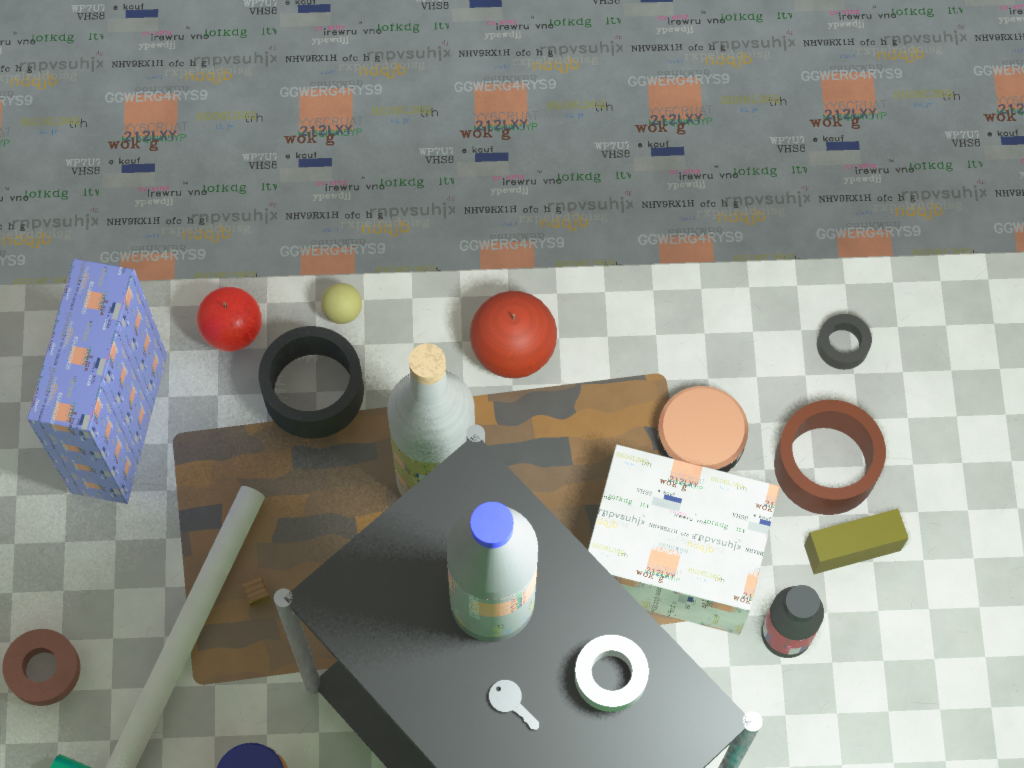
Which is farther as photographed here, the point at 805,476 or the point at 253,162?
the point at 253,162

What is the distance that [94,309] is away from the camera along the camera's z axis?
74.77 inches

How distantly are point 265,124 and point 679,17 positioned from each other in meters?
0.624

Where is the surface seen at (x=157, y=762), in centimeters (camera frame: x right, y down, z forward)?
(-32.1, 34.2, 196.7)

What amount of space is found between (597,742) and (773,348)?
1.891 feet

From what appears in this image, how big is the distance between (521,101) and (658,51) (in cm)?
21.6

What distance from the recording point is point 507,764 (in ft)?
5.446

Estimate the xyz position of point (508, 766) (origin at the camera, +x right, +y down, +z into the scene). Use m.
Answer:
(-0.003, 0.292, 1.659)

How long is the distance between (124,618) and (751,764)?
592mm

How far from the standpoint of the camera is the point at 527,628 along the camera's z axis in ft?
5.571

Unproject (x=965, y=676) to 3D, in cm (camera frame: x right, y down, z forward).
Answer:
(41.7, 26.9, 200.1)

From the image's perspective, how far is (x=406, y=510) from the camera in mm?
1731

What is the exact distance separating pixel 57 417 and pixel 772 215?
145.0 cm

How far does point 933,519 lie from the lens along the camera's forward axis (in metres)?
2.054

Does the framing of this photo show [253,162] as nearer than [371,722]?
No

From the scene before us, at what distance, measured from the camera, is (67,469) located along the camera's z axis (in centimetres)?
198.3

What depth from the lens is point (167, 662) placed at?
1974 mm

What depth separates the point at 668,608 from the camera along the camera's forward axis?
1994mm

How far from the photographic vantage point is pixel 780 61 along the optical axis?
3.158 meters

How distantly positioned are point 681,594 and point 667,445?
0.541 ft

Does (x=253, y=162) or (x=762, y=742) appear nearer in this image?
(x=762, y=742)
